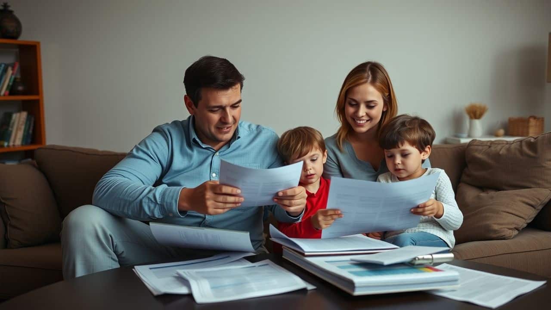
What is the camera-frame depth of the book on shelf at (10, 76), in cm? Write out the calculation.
Edges: (15, 61), (1, 96)
Physical size across the line of sight ~ 28.6 cm
Apparent size = sqrt((15 - 1)**2 + (96 - 61)**2) = 38 px
Focal length ~ 520 px
Distance from the camera = focal length * physical size / apparent size = 520 * 28.6 / 38 = 391.4 cm
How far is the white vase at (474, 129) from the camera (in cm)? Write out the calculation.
Edges: (475, 119), (475, 138)
Physical size across the line of sight ~ 15.9 cm
Apparent size = 138 - 119 = 19 px
Distance from the camera = focal length * physical size / apparent size = 520 * 15.9 / 19 = 435.2 cm
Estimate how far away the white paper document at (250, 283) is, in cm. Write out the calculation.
Edges: (191, 292), (303, 279)
Physical size across the line of sight ~ 25.4 cm
Apparent size = sqrt((303 - 191)**2 + (292 - 279)**2) = 113 px
Distance from the camera = focal length * physical size / apparent size = 520 * 25.4 / 113 = 116.9 cm
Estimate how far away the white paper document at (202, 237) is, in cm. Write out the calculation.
Edges: (151, 233), (251, 243)
Physical size across the line of sight ~ 27.1 cm
Apparent size = sqrt((251 - 151)**2 + (243 - 233)**2) = 100 px
Distance from the camera = focal length * physical size / apparent size = 520 * 27.1 / 100 = 140.9 cm
